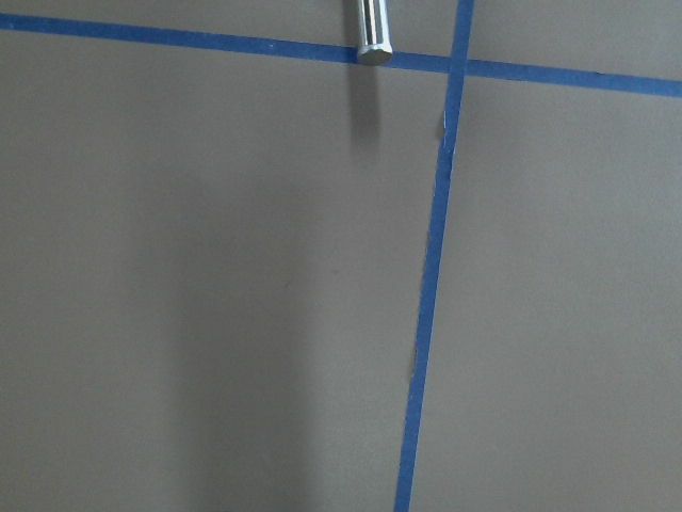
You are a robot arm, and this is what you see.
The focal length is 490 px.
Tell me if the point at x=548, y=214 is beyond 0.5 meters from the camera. No
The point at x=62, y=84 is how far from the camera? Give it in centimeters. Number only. 32.0
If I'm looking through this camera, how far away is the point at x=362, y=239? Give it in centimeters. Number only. 32.2
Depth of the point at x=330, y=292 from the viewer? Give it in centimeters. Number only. 32.5
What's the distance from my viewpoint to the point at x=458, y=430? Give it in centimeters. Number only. 32.9
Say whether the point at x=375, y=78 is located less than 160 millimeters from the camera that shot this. No
